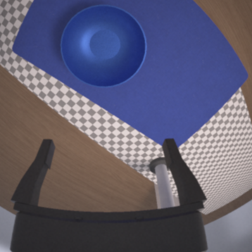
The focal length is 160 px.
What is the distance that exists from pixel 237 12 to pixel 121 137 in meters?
1.26

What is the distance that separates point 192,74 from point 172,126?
7.34 inches

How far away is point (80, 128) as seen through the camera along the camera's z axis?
51.5 centimetres

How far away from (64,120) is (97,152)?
0.46 m

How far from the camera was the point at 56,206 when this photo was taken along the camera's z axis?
89.01 inches

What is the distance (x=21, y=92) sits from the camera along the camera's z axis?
3.542 feet

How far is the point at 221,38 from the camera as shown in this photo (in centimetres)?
35.1

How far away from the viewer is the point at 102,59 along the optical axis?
38.3cm

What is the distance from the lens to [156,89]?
1.456 ft

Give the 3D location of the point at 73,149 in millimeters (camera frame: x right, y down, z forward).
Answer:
(-502, 229, 1451)

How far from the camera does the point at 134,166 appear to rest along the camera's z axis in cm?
63.8

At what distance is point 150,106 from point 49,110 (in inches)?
39.74

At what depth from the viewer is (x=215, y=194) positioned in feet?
2.82

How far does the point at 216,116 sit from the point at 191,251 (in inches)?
21.34

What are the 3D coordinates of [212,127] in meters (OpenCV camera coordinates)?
(0.328, 0.010, 0.536)

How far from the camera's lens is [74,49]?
341 millimetres

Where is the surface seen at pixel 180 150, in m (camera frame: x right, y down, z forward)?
(0.218, 0.097, 0.594)
